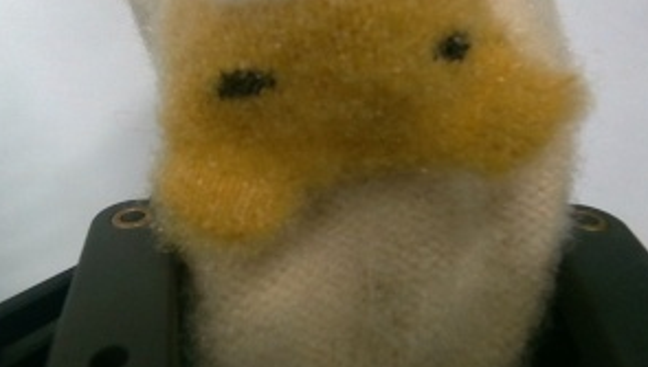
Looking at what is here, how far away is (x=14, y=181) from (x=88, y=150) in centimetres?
3.2

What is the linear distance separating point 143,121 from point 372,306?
0.542ft

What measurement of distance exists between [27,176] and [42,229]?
2.4cm

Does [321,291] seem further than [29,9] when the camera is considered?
No

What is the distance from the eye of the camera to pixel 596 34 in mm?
226

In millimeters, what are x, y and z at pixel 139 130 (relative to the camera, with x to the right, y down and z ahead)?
(-80, -23, 202)

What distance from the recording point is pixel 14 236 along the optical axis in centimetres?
18.8

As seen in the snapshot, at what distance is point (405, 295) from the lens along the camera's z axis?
6.8cm

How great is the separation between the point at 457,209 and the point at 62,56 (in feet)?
0.676

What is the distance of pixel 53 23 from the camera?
0.211m

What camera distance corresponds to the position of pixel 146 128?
20.2 cm

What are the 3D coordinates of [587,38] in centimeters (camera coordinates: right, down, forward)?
(12.4, -6.8, 22.5)

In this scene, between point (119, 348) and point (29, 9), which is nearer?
point (119, 348)

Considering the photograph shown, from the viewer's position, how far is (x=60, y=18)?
0.212 metres

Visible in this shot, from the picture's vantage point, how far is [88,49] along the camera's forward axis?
209 millimetres

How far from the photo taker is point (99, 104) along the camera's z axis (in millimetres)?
203

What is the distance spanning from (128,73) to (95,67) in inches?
0.61

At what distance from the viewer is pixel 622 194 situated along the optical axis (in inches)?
8.30

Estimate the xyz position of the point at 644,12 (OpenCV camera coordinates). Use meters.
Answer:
(0.154, -0.083, 0.230)
